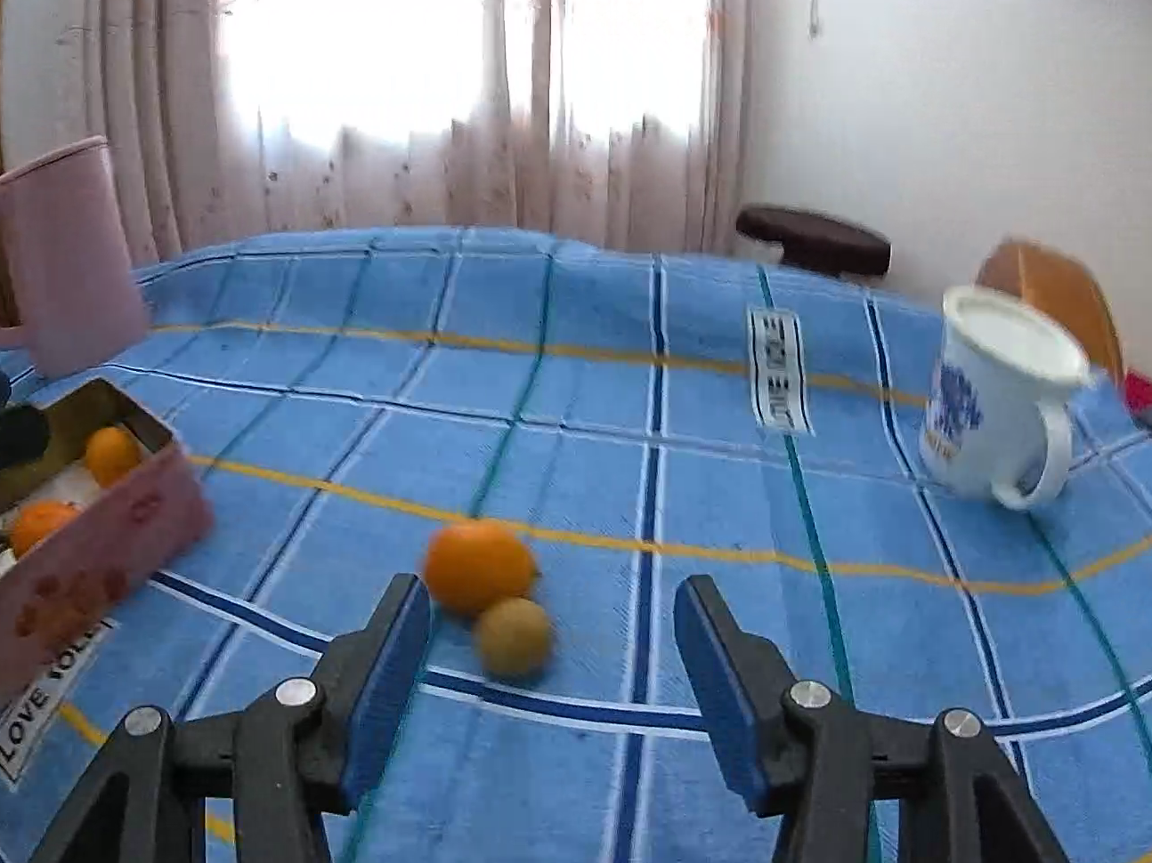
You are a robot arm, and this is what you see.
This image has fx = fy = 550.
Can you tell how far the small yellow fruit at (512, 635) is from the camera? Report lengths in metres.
0.167 metres.
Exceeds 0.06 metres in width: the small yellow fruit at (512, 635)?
No.
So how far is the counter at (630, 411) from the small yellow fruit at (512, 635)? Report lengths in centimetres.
17.0 centimetres.
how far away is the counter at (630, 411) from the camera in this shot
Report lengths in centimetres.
30.5 centimetres.
